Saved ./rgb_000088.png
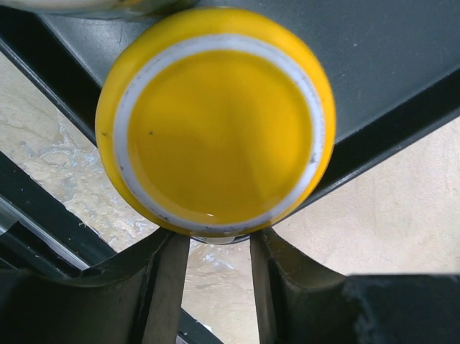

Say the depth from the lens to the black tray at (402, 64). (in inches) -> Roughly 6.8 inches
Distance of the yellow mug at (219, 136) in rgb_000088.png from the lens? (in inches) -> Roughly 3.5 inches
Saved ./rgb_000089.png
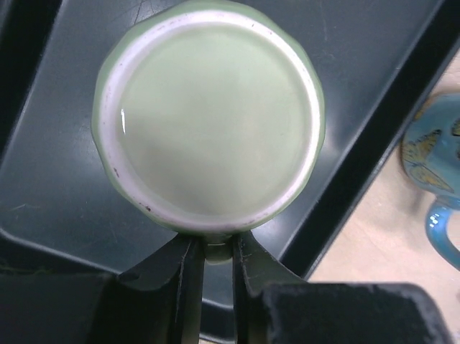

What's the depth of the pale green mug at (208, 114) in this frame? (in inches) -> Roughly 3.6 inches
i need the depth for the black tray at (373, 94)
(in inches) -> Roughly 8.1 inches
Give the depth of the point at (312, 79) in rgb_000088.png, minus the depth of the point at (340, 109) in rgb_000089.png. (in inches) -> -4.8 inches
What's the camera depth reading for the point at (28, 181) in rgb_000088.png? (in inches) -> Roughly 7.0 inches
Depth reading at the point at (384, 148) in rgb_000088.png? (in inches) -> Roughly 6.9 inches
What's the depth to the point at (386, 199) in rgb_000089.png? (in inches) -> Roughly 9.4 inches
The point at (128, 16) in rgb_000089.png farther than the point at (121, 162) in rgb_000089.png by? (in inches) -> Roughly 3.0 inches
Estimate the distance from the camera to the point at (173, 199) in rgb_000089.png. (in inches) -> Roughly 3.8 inches
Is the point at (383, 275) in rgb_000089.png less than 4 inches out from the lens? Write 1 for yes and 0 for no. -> 0
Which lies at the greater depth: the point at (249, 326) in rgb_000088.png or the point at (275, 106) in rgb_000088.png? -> The point at (249, 326) in rgb_000088.png
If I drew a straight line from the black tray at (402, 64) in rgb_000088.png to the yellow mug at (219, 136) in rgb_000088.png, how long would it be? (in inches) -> Roughly 5.9 inches
